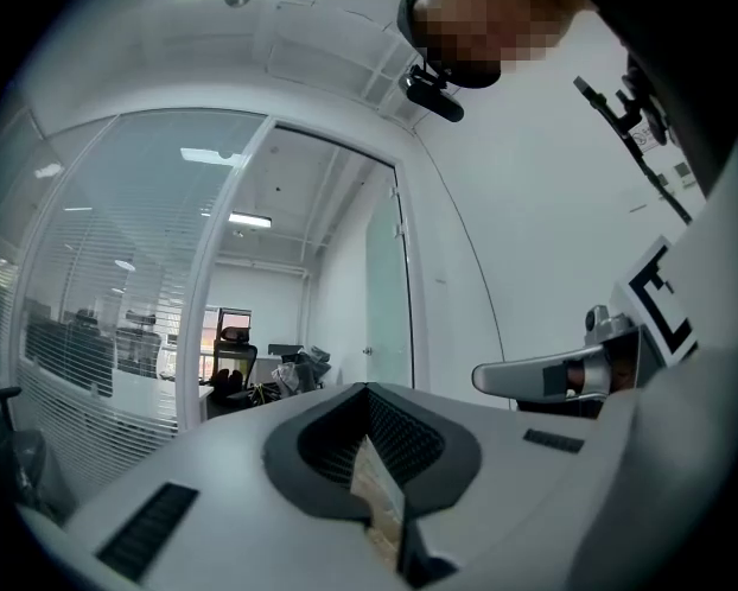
Pixel (284,229) is how far from the camera? (Unit: metres)
Answer: 3.98 m
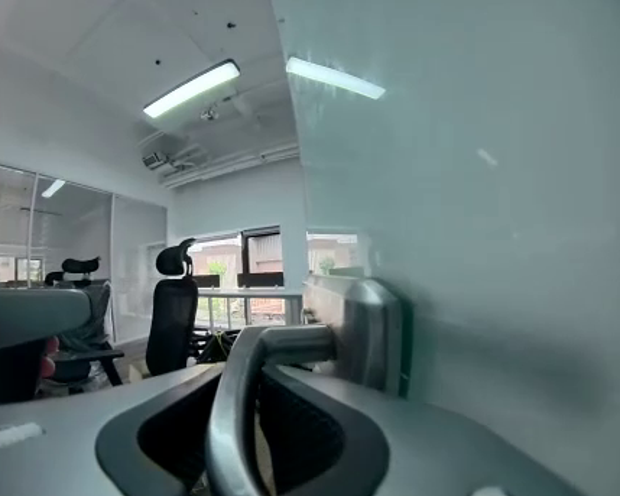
Pixel (243,195) is how far from the camera? (Unit: metres)
Answer: 3.68 m
